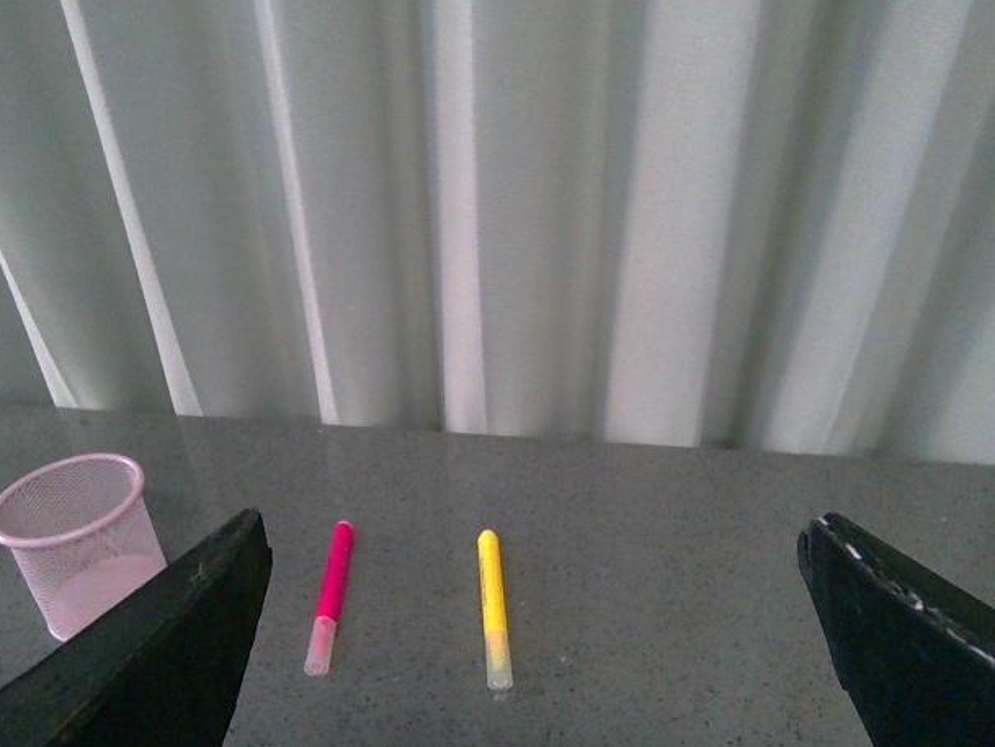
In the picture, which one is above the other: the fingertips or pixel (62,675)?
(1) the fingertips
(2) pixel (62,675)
1
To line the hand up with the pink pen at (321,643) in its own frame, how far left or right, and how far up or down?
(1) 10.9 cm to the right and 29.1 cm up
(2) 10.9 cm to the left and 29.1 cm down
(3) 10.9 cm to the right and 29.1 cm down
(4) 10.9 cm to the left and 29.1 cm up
2
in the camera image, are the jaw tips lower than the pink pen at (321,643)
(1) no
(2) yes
1
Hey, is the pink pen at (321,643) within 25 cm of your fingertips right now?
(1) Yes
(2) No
2
